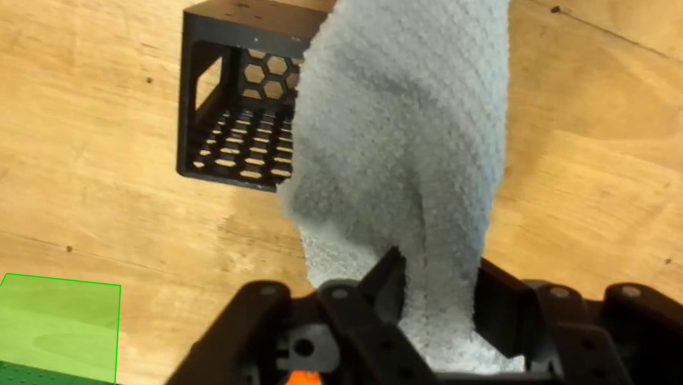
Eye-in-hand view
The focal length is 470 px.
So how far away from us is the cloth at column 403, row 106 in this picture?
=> 5.6in.
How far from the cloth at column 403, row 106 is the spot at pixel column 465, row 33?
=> 1.0in.
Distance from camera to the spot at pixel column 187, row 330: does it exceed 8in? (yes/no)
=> Yes.
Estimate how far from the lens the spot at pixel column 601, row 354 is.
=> 3.6in.
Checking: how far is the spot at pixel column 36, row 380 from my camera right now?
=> 41.2in.
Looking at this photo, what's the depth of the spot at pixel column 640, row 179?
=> 15.7in.
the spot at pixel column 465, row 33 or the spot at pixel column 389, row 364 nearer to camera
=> The spot at pixel column 389, row 364.
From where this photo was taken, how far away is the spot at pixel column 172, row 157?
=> 14.7in.
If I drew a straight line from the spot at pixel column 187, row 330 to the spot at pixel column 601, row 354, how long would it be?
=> 16.6in.
